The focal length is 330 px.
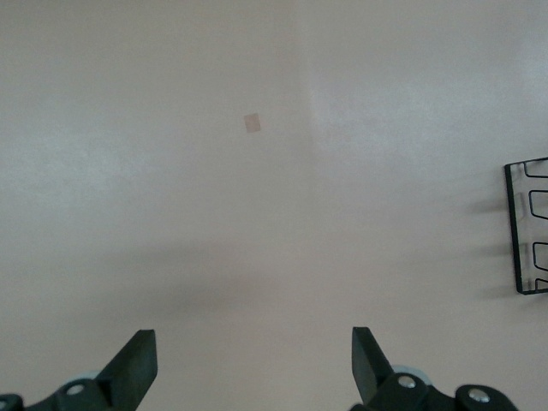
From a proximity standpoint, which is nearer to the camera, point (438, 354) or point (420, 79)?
point (420, 79)

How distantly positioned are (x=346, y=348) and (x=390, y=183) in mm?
300

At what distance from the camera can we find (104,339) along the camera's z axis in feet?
1.958

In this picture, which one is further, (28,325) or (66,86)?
(28,325)

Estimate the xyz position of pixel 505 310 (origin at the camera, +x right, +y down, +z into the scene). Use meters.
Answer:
(0.401, 0.177, 0.576)

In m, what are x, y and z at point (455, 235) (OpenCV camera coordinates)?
(0.306, 0.046, 0.567)

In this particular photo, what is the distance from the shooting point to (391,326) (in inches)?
22.95

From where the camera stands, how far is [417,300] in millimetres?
578

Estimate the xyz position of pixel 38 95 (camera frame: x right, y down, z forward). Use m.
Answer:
(-0.405, -0.194, 0.560)

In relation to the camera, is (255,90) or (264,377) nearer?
(255,90)

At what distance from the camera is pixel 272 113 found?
55.5 centimetres

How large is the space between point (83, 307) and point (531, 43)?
88.4 cm

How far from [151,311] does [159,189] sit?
21.8cm

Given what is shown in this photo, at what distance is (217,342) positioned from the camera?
59.3 cm

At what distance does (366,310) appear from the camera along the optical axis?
581 millimetres

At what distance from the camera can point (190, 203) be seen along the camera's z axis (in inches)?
22.50

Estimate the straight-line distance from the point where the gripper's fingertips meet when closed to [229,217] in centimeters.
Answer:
41.7

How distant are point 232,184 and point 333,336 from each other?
12.62 inches

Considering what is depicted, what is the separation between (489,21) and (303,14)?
0.302m

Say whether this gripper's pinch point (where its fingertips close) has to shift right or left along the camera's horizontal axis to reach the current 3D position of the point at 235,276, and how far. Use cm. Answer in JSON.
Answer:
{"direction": "left", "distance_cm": 6.1}

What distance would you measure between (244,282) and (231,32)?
424 mm

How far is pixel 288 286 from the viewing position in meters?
0.581

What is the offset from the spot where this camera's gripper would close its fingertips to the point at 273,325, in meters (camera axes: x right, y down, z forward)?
(0.005, 0.144, 0.423)

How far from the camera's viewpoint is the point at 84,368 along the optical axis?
0.602 m

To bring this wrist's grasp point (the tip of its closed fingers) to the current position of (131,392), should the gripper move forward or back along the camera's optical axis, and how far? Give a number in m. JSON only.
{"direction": "back", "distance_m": 0.040}
